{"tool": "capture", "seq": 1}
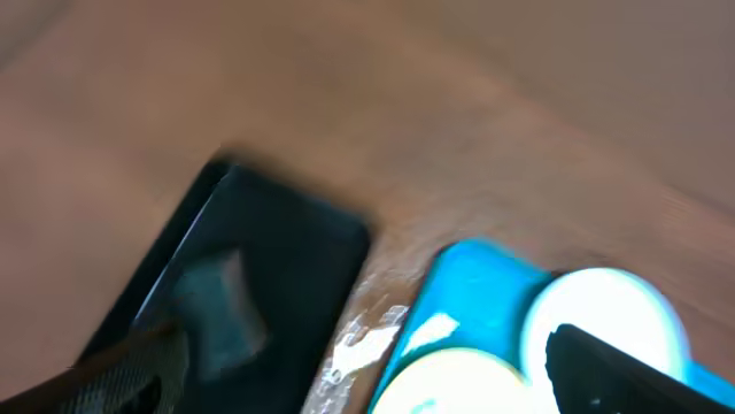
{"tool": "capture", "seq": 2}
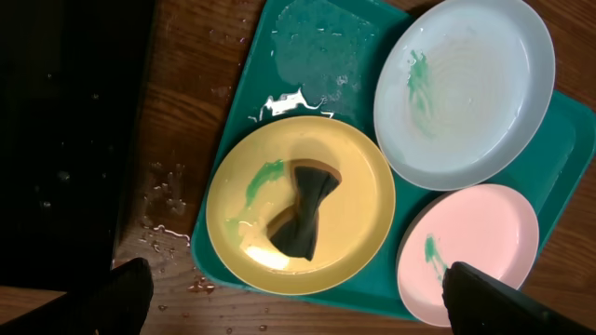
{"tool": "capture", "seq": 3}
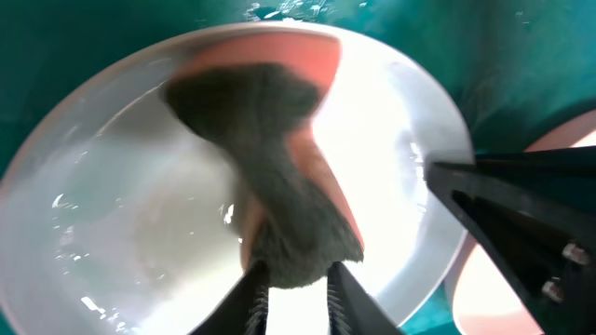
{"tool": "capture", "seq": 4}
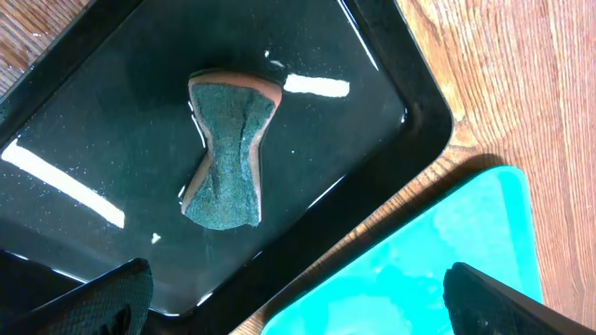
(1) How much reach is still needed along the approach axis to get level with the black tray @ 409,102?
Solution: Approx. 145 millimeters.
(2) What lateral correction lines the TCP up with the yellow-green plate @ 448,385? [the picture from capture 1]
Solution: 82 millimeters right.
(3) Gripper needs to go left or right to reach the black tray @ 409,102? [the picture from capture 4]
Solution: Right.
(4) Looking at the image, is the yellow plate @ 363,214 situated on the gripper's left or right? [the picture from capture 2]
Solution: Right.
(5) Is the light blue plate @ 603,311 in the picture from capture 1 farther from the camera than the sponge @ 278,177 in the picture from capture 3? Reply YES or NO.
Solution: YES.
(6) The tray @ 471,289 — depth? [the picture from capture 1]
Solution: Approx. 416 millimeters.
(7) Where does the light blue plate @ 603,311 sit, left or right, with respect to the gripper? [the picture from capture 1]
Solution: Right.
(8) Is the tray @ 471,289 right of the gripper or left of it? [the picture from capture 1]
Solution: Right.
